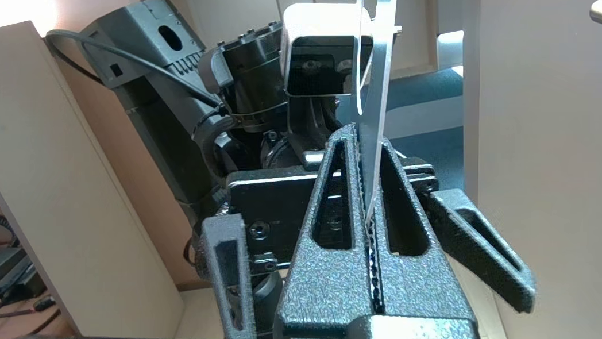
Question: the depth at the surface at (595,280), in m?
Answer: 0.479 m.

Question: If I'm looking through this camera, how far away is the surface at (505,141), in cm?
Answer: 77.0 cm.

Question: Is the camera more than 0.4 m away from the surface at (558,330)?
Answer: Yes.

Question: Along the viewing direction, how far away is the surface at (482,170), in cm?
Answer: 99.0 cm.

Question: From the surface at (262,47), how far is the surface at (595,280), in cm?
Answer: 53.3 cm.

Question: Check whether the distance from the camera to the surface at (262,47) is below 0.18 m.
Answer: No.

